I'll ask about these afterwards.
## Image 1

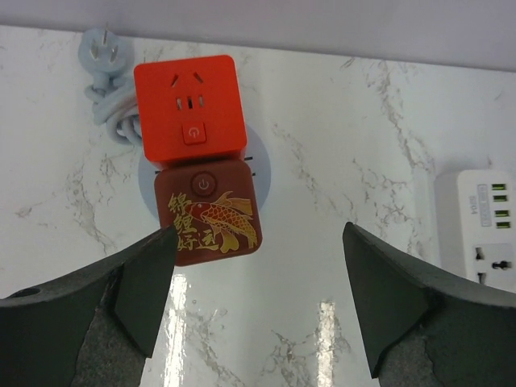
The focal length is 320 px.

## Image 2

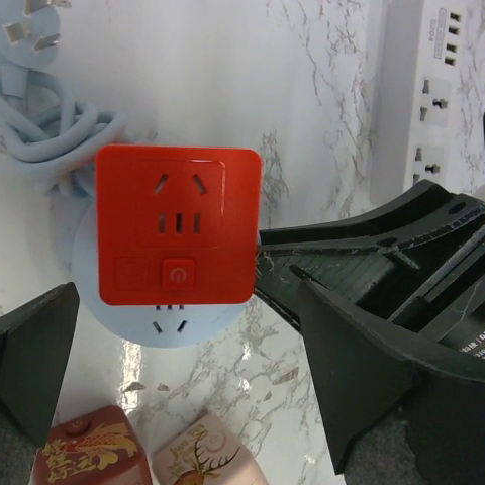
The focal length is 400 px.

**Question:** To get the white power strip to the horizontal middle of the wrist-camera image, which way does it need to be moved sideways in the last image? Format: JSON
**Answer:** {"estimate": "left"}

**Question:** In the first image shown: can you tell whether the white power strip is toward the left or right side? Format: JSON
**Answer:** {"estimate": "right"}

